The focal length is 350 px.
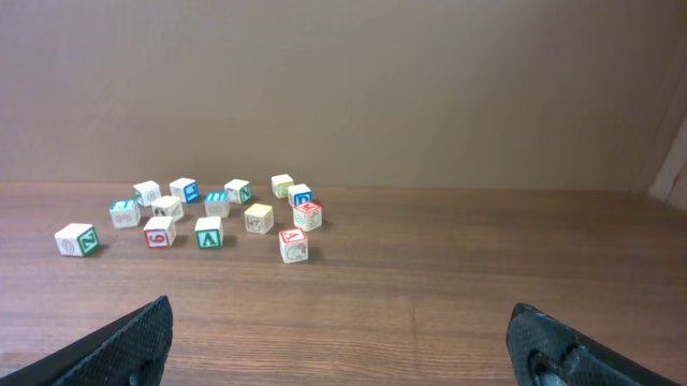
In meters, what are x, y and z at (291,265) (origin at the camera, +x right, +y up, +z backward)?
(-0.060, -0.090, -0.429)

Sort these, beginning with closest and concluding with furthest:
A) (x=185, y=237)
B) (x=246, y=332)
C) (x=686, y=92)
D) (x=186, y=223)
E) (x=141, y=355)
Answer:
(x=141, y=355) → (x=246, y=332) → (x=185, y=237) → (x=186, y=223) → (x=686, y=92)

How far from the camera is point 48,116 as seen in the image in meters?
0.599

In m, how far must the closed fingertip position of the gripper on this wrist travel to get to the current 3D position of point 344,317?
0.272

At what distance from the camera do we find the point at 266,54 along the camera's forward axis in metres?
0.547

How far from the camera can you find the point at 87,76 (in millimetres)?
568

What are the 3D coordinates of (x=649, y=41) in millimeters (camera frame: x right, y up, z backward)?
(474, 231, -529)

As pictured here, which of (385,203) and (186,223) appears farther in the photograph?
(385,203)

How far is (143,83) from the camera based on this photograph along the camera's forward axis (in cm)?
57.1

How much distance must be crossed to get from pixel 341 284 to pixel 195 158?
0.388m

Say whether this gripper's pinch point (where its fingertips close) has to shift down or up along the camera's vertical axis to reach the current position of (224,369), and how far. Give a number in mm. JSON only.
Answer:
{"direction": "down", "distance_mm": 117}

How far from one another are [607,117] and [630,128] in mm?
49

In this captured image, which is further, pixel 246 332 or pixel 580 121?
pixel 580 121

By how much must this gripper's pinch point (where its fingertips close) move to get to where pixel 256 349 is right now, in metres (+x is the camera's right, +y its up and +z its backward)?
(-0.076, -0.108, -0.221)

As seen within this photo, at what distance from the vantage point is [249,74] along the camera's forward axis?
0.562 metres

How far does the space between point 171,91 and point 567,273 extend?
63.6cm

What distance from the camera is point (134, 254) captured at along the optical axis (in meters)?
0.446

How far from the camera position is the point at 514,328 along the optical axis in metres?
0.091

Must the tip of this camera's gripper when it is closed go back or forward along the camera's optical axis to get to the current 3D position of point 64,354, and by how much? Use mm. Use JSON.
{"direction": "back", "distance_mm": 31}

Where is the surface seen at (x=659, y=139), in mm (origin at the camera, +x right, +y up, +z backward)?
(551, 90, -595)

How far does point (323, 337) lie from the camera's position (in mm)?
329

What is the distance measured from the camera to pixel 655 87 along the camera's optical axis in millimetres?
558

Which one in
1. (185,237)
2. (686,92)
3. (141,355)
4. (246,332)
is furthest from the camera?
(686,92)

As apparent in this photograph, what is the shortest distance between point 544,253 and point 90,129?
2.463 ft

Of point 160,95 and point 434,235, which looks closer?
point 434,235

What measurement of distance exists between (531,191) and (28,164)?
3.051 ft

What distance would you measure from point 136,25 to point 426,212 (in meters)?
0.537
